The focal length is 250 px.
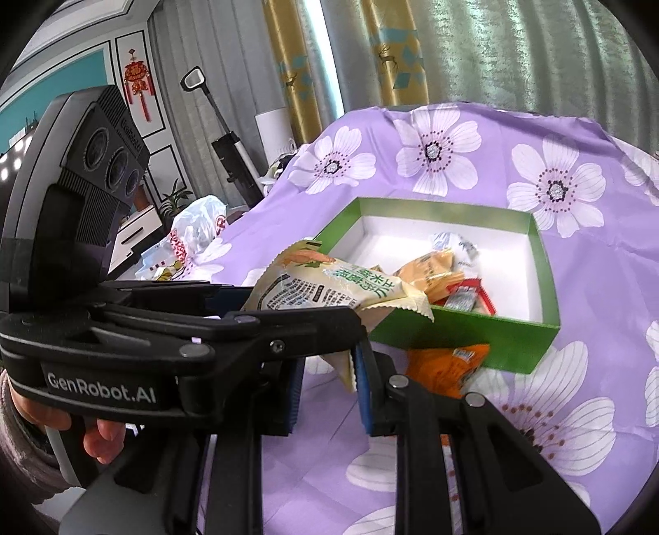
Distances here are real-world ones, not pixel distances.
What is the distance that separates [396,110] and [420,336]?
544 mm

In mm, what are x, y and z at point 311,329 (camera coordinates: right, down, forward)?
(-7, 20, 83)

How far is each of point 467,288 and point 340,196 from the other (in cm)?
37.8

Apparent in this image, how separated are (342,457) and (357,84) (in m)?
1.198

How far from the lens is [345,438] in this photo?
0.569 ft

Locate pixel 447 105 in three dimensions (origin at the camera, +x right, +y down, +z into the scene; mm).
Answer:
(269, -376, 448)

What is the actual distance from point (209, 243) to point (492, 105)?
1.179 meters

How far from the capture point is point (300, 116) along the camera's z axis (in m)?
1.118

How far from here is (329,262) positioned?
0.444 feet

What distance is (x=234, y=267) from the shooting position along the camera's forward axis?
1.374 ft

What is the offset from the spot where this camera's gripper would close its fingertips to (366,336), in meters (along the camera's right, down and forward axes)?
(0.013, -0.009, -0.028)

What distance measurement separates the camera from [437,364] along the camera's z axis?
6.42 inches

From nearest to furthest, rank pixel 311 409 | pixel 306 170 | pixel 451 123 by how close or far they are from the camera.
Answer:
pixel 311 409 → pixel 451 123 → pixel 306 170

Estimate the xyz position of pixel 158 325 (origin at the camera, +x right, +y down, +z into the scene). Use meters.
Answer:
(-0.051, 0.017, 0.061)

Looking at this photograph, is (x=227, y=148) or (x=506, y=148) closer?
(x=506, y=148)

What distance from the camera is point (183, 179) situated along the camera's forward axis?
6.799ft

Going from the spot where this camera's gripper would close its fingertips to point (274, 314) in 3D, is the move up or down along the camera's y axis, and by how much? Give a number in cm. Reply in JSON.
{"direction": "up", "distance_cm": 2.2}

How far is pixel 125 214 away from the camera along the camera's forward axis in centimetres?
10.4

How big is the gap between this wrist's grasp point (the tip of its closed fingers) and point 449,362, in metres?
0.097

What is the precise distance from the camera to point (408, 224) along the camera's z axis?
0.369 meters

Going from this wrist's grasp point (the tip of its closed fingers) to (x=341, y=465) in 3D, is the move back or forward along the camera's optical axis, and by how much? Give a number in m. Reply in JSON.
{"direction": "forward", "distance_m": 0.024}

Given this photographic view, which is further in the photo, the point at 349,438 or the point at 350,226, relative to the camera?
the point at 350,226

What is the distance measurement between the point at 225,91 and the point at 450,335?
71.10 inches

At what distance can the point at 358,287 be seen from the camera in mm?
117

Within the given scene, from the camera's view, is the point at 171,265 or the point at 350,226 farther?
the point at 171,265

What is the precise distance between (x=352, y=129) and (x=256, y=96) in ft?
3.135

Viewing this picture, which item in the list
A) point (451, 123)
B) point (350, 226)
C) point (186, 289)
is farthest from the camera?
point (451, 123)
